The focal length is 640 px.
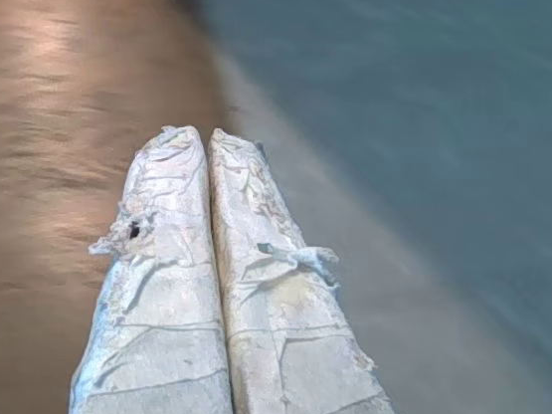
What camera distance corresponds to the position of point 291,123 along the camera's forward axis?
86.9 cm

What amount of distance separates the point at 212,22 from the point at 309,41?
14.1 cm

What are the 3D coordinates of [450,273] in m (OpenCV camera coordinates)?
(0.196, 0.077, 0.805)

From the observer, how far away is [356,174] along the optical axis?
33.40 inches

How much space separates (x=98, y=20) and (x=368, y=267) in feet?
1.66

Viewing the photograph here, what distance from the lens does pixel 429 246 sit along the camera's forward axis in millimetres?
818

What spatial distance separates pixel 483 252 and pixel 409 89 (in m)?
0.24

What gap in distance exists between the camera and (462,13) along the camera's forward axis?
1.00m

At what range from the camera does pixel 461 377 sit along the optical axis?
75.2 cm

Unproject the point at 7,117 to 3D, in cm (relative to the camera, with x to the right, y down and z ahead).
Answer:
(-35.6, -11.8, 80.7)

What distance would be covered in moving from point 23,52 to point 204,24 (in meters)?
0.26

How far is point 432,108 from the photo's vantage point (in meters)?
0.91

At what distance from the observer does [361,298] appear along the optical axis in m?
0.77

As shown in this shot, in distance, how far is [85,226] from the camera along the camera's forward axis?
2.472 feet

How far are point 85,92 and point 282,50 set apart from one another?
0.932ft

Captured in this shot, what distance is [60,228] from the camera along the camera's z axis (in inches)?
29.59

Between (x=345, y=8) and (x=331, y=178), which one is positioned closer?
(x=331, y=178)

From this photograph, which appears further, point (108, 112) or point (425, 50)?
point (425, 50)

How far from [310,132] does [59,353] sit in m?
0.42

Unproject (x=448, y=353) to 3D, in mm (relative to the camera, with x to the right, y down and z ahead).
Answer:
(183, 161, 761)
